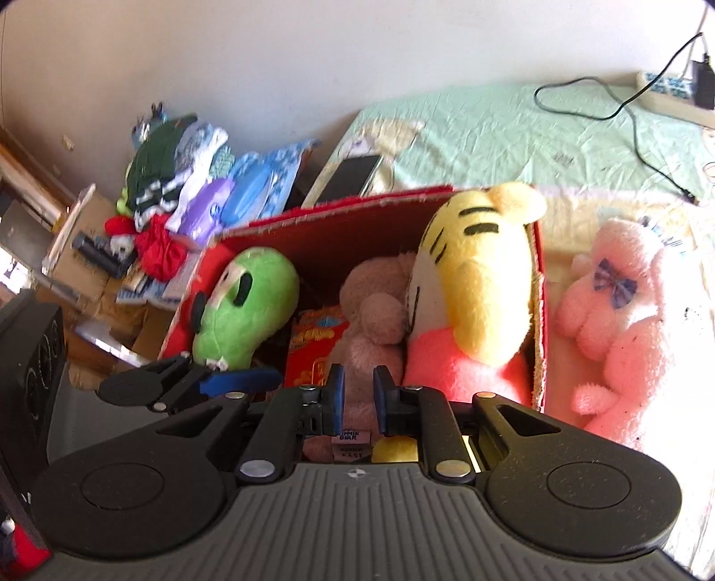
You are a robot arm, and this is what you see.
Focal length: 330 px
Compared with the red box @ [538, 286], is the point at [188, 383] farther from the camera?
Yes.

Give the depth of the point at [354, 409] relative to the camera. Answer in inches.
The point at [354, 409] sits about 6.3 inches away.

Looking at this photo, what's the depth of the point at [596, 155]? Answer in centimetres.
Roughly 31.0 centimetres.

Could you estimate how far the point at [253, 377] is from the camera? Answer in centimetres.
20.7 centimetres.

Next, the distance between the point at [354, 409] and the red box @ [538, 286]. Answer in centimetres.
About 10.9 centimetres.

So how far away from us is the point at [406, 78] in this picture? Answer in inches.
Close to 20.8 inches.

